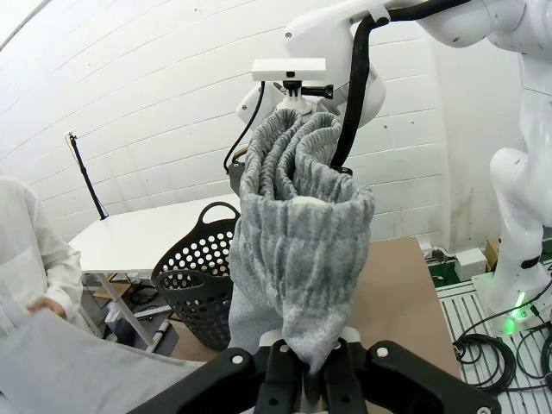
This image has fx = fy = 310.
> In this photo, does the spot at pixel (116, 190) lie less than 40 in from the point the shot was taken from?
no
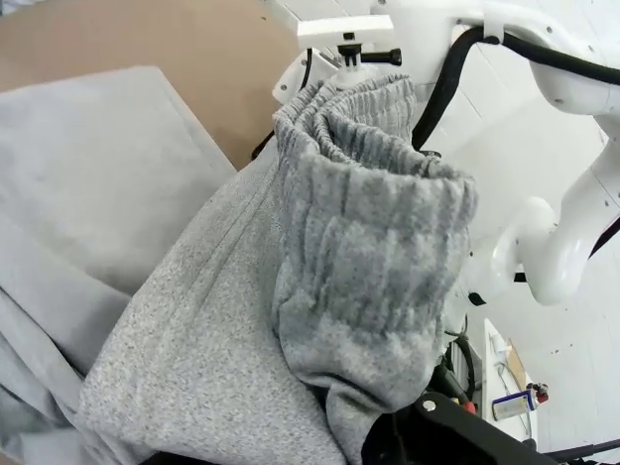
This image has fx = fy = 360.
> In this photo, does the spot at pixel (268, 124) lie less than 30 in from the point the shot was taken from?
yes
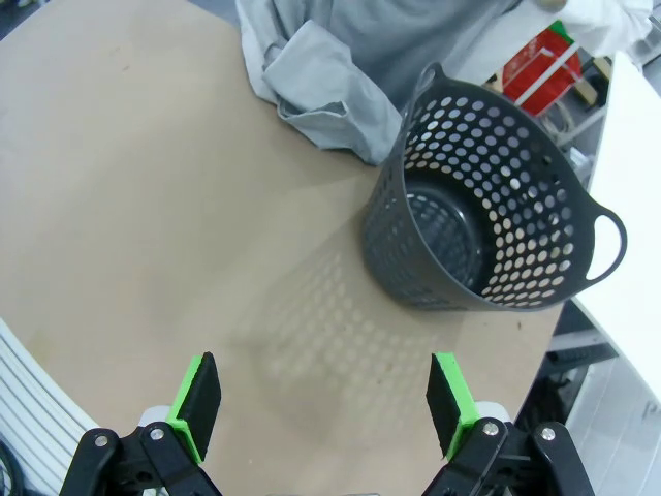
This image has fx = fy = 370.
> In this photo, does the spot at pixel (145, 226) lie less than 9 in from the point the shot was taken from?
no
